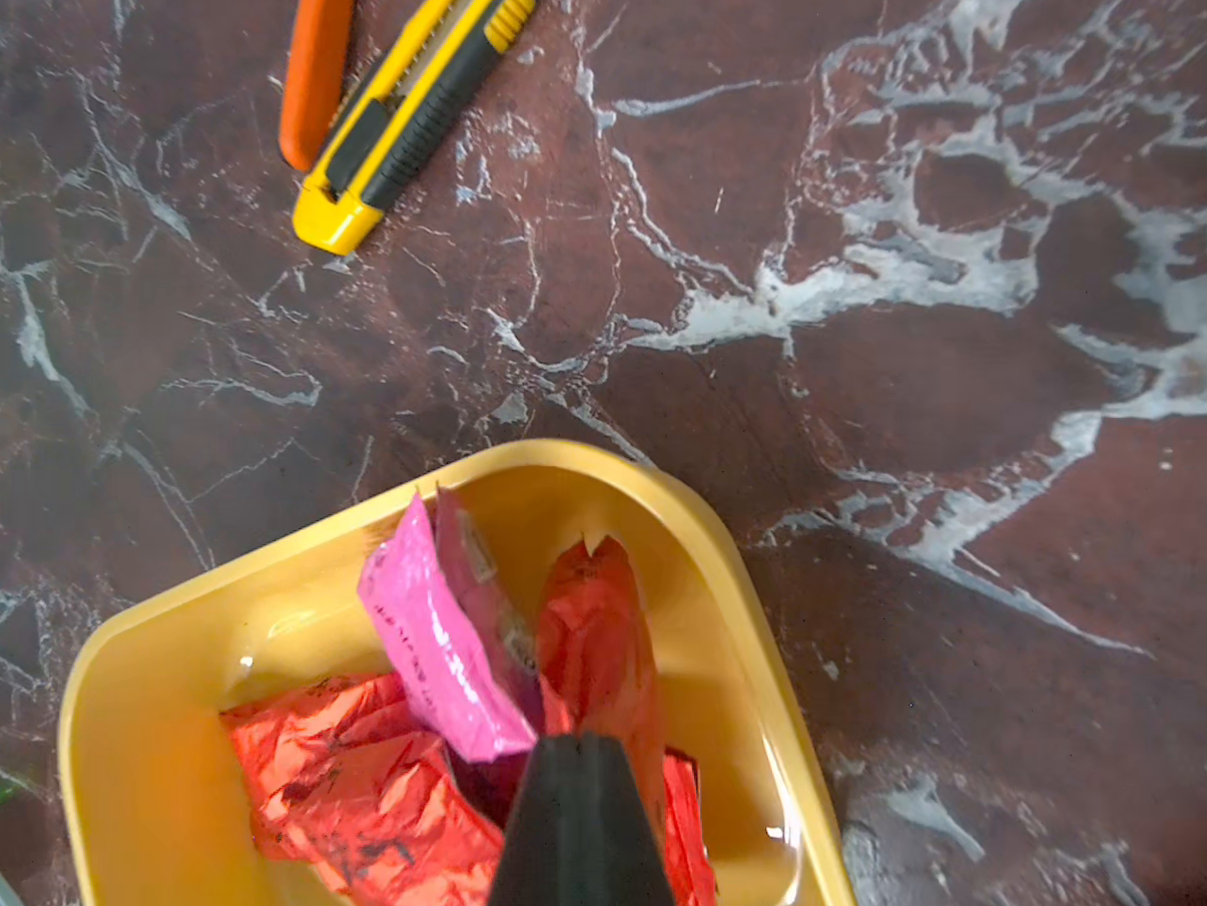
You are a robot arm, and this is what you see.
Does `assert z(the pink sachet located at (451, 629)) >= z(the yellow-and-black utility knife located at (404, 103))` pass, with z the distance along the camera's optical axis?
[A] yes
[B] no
B
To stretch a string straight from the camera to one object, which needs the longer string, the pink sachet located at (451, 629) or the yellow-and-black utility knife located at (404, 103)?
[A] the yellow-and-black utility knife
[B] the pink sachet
A
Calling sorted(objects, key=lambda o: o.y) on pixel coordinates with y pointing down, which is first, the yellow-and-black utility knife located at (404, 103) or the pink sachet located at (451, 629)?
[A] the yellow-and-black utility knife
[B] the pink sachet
A
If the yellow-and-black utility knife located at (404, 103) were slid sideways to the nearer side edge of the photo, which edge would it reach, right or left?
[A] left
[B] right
A
